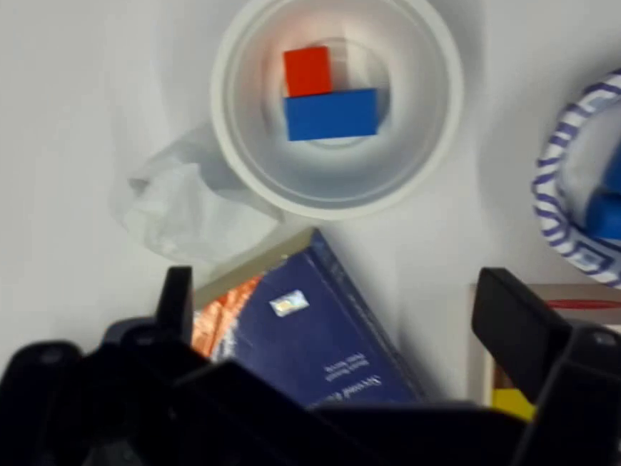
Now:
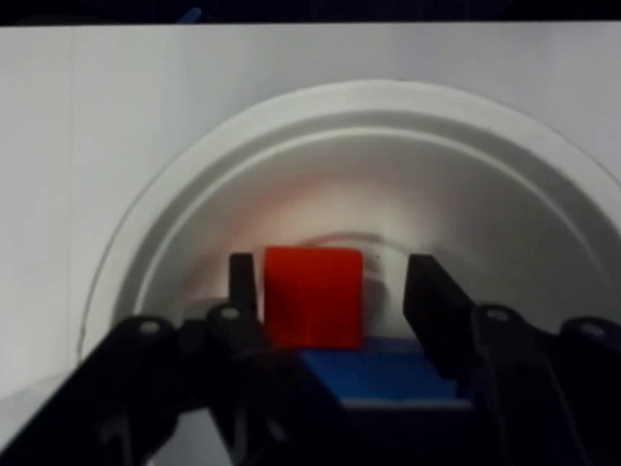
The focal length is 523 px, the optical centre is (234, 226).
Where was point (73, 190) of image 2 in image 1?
[180, 34]
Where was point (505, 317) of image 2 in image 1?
on the gripper
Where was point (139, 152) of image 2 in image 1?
[211, 7]
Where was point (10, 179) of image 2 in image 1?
[146, 33]
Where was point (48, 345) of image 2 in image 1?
[182, 118]
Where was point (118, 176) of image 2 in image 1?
[202, 22]
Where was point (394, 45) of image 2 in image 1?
out of view
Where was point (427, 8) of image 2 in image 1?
out of view
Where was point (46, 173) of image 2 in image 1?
[164, 27]
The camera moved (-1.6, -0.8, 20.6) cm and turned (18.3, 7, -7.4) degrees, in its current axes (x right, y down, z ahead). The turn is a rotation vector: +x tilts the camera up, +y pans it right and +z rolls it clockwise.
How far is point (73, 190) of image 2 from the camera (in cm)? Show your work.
In image 1: (180, 34)
Lens distortion: small
Corrected for the turn = (180, 34) rotated by (-18.3, -7, 7.4) degrees = (133, 198)
Shift in x = 133 − 73 = 60 px
Pixels from centre = 133 − 234 = -101 px
Depth = (focal length × move right − pixels from centre × move ahead) / shift = (523 × (-1.6) − (-101) × 20.6) / 60 = (-836.8 − (-2080.6)) / 60 = 1243.8 / 60 = 20.7 cm
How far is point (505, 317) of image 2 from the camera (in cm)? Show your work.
In image 1: it moves with the camera, so can't triangulate
Depth by eye ≈ 12.3 cm
